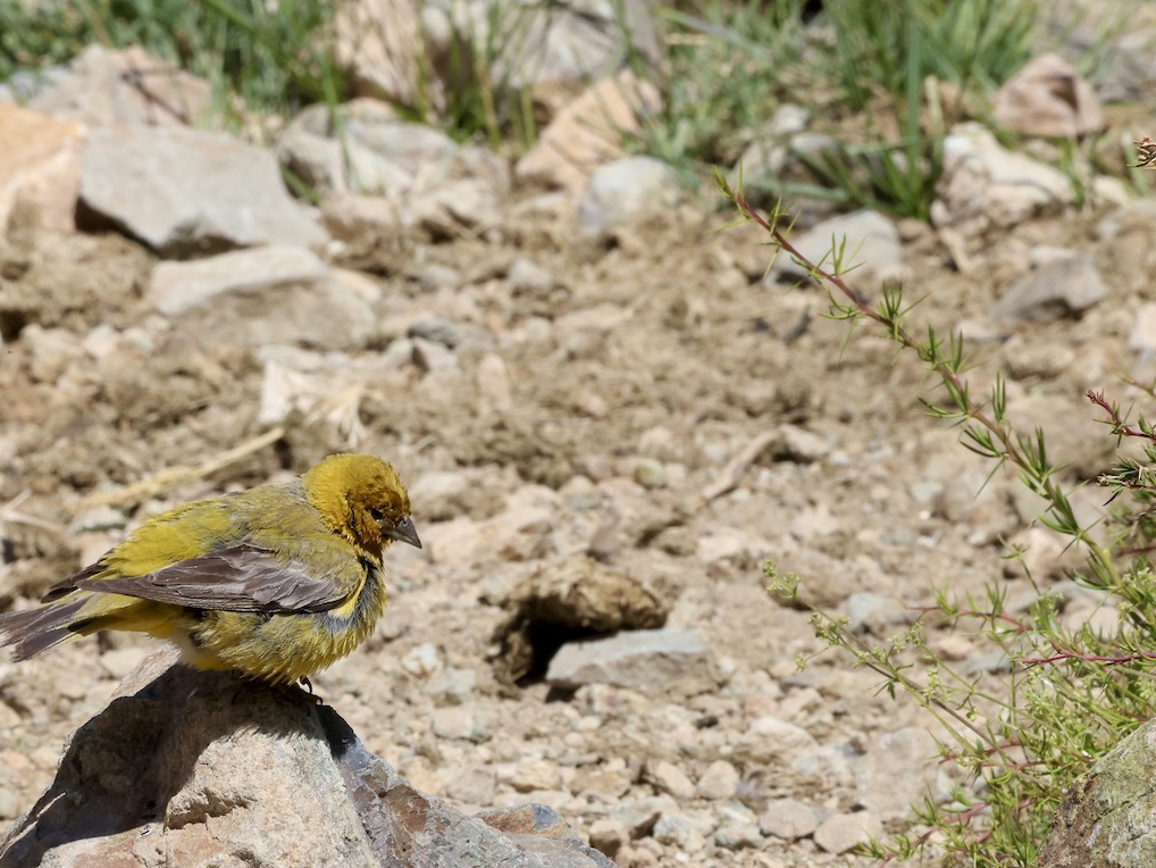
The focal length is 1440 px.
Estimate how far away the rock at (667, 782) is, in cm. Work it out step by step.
Opposite edges: (644, 764), (696, 792)
Real span: about 19.5 cm
Span in pixels = sqrt((696 - 644)^2 + (792 - 764)^2) = 59 px
Depth = focal length * real span / span in pixels = 1440 * 19.5 / 59 = 475.9 cm
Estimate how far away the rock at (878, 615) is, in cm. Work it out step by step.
Opposite edges: (845, 617), (909, 612)
Real span: about 24.4 cm
Span in pixels = sqrt((909 - 845)^2 + (617 - 612)^2) = 64 px
Depth = focal length * real span / span in pixels = 1440 * 24.4 / 64 = 549.0 cm
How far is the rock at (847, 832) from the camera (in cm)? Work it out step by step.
Opposite edges: (816, 843), (877, 816)
Real span: about 20.8 cm
Span in pixels = sqrt((877 - 816)^2 + (843 - 816)^2) = 67 px
Depth = focal length * real span / span in pixels = 1440 * 20.8 / 67 = 447.0 cm
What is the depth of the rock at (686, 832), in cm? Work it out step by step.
Opposite edges: (654, 824), (705, 842)
Real span: about 17.2 cm
Span in pixels = sqrt((705 - 654)^2 + (842 - 824)^2) = 54 px
Depth = focal length * real span / span in pixels = 1440 * 17.2 / 54 = 458.7 cm
